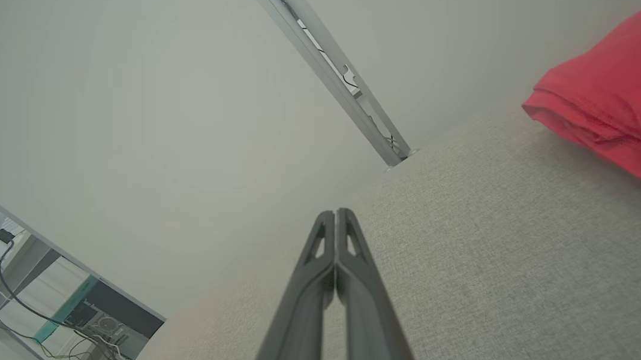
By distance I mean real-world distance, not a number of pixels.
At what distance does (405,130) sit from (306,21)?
1.056 feet

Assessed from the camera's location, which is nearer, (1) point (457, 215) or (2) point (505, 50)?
(1) point (457, 215)

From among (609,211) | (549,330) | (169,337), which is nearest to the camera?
(549,330)

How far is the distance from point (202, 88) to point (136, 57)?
15.4 cm

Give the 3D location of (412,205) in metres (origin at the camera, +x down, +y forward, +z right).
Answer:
(0.028, 0.320, 0.101)

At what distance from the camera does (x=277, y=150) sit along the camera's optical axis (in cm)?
74.3

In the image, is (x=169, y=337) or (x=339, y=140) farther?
(x=339, y=140)

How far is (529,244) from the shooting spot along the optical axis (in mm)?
194

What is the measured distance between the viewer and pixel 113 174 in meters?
0.802

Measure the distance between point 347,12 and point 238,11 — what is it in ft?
0.729

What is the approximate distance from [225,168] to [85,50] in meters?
0.393

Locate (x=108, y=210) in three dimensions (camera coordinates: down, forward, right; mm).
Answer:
(88, 856, -606)

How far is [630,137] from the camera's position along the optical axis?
0.544ft

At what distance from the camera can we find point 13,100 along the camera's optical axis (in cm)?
73.2

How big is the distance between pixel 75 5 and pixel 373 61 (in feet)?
2.104

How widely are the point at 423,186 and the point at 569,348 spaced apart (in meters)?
0.211

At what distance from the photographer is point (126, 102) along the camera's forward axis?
717 millimetres

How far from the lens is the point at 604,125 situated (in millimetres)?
178

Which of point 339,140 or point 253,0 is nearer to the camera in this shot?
point 253,0

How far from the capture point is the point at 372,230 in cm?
33.2

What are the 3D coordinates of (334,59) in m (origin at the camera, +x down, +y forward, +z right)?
(-0.261, 0.651, 0.031)

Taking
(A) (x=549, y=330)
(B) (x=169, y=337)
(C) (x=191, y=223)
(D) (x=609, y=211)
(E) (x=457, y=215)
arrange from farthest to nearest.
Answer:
(C) (x=191, y=223) → (B) (x=169, y=337) → (E) (x=457, y=215) → (D) (x=609, y=211) → (A) (x=549, y=330)

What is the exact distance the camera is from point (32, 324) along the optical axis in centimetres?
119.7
